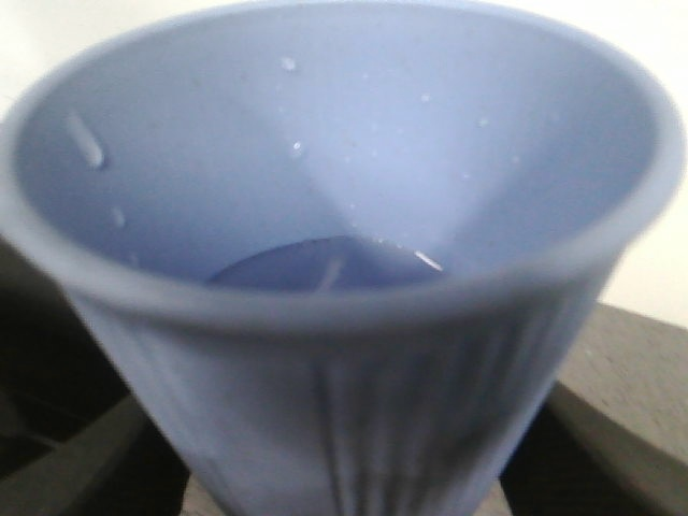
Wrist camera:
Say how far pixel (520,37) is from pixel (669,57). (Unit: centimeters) Roughly 26.8 cm.
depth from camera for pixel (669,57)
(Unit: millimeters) Roughly 296 mm.
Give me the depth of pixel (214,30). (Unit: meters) Roughly 0.091 m.
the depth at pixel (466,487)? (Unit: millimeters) Roughly 77 mm.
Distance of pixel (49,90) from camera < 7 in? Yes.
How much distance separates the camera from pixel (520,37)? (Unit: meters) Roughly 0.086 m.
